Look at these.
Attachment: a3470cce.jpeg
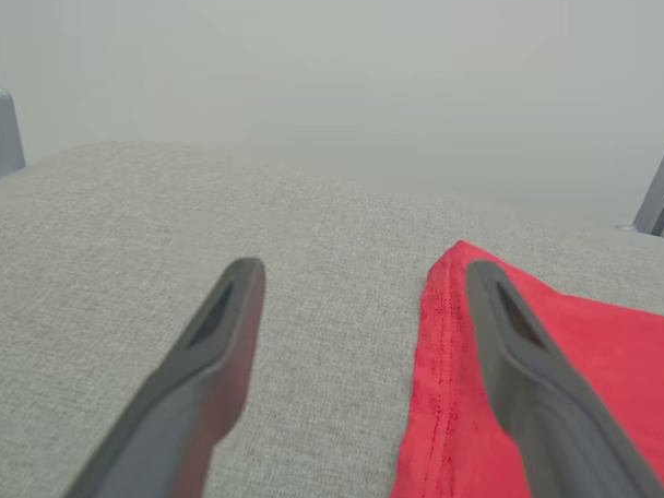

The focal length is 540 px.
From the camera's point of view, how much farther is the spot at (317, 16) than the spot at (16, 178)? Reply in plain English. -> Around 27.3 centimetres deeper.
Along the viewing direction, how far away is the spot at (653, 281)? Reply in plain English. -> 33.9 centimetres or so.
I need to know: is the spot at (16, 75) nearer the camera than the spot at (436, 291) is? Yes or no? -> no
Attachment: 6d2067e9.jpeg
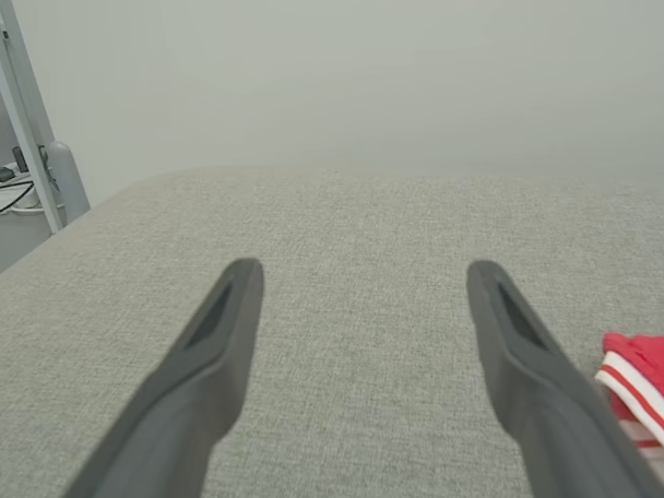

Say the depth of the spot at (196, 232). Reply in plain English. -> It's roughly 38.7 centimetres from the lens.
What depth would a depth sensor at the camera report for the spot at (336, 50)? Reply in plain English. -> 72.2 centimetres, roughly.
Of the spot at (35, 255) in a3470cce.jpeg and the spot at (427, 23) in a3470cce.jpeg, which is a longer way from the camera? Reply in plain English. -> The spot at (427, 23) in a3470cce.jpeg sits farther back.
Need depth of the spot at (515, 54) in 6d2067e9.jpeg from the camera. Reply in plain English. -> Estimated at 65.6 centimetres.
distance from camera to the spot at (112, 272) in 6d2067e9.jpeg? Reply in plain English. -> Depth: 35.1 centimetres.
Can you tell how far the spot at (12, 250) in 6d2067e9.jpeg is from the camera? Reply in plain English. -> Depth: 121.2 centimetres.
